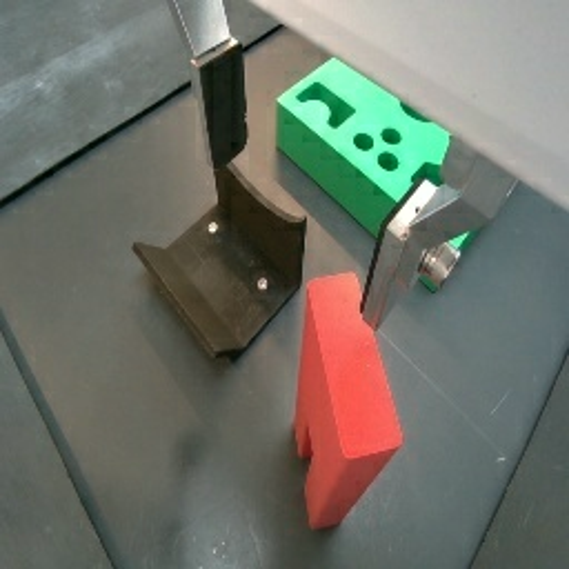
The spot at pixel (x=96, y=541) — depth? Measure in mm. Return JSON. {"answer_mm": 238}
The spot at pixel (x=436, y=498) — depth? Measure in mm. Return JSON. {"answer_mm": 261}
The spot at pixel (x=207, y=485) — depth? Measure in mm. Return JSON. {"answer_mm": 265}
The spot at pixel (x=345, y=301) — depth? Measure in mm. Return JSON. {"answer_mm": 176}
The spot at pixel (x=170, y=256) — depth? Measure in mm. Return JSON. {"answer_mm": 347}
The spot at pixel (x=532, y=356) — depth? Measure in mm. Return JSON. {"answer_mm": 312}
